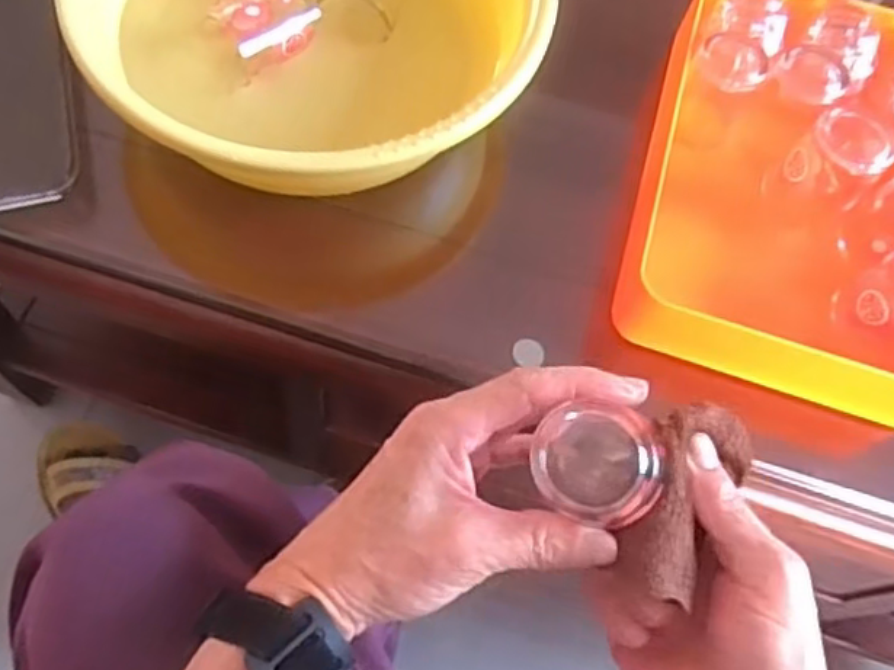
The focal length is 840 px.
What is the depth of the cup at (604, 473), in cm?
35.1
